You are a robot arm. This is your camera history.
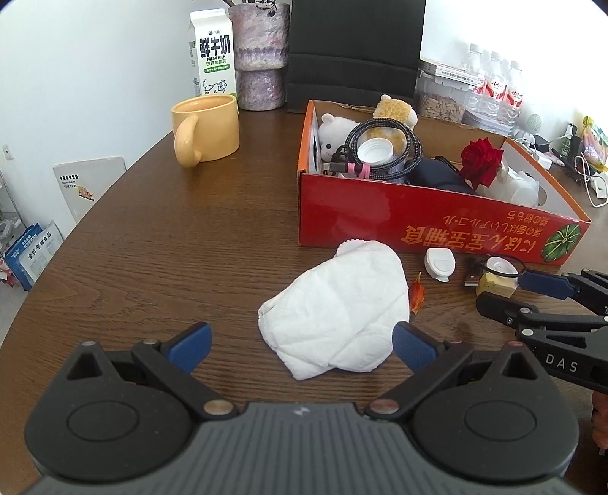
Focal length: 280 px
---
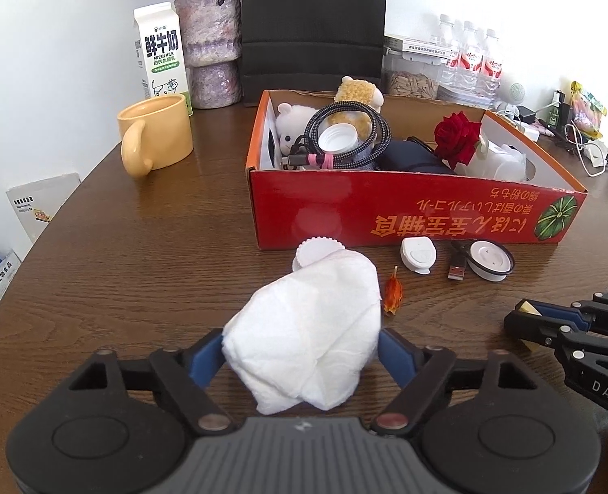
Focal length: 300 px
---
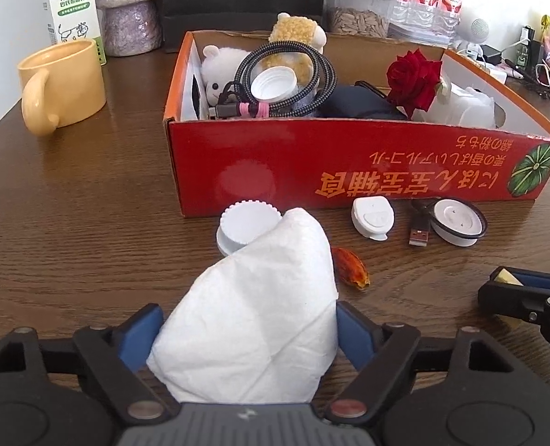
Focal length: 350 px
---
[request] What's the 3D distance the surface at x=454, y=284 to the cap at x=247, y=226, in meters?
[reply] 0.133
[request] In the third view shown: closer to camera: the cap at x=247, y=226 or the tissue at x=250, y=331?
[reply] tissue
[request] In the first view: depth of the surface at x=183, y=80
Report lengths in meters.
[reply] 0.585
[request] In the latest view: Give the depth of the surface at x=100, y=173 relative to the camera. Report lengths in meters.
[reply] 0.255
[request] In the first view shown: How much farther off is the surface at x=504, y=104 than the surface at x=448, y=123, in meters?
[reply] 0.137
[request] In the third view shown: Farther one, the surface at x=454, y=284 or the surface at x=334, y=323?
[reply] surface at x=454, y=284
